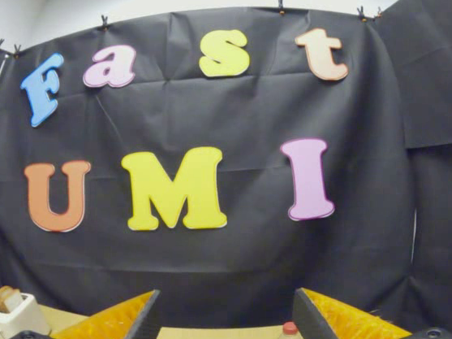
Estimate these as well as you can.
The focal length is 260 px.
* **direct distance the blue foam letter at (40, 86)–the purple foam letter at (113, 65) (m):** 0.370
